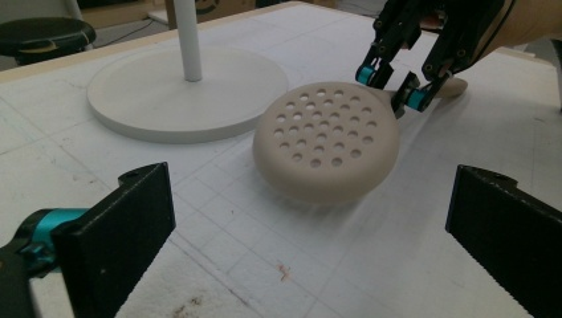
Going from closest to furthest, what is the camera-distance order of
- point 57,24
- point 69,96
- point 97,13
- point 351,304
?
1. point 351,304
2. point 69,96
3. point 57,24
4. point 97,13

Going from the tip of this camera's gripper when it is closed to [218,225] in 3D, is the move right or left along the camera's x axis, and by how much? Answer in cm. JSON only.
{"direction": "left", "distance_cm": 5.1}

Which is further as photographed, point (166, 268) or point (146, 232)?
point (166, 268)

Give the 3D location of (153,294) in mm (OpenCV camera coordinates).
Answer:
(-68, 72, 151)

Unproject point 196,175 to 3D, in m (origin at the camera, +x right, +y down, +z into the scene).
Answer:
(-0.065, 0.013, 0.221)

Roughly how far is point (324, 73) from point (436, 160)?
189mm

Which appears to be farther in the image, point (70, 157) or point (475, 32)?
point (70, 157)

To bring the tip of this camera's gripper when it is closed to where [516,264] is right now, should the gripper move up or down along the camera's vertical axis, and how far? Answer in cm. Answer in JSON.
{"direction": "down", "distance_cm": 1.9}

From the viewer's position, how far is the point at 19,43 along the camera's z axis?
0.885 meters

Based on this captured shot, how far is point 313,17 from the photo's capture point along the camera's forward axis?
0.590m

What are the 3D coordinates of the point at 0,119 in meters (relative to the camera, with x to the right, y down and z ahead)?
(-0.251, -0.035, 0.256)

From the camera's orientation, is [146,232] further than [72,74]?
No

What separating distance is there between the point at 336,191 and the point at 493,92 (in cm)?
34.0

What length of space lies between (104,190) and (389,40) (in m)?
0.244

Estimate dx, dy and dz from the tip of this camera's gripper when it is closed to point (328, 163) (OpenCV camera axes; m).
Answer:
(0.020, -0.005, 0.067)

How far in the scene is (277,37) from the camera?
47.9cm

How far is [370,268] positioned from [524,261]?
11.1cm

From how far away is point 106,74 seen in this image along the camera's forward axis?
314mm

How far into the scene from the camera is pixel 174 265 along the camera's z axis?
16.4 centimetres

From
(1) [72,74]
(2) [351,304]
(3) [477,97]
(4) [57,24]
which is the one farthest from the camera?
(4) [57,24]

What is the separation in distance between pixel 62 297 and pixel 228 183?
11.4cm

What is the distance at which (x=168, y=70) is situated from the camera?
0.331m

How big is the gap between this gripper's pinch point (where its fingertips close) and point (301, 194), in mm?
71

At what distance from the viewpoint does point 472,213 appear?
87 millimetres

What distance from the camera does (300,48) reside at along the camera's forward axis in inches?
17.72

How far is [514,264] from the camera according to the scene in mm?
72

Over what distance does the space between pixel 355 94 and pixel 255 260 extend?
13.3 centimetres
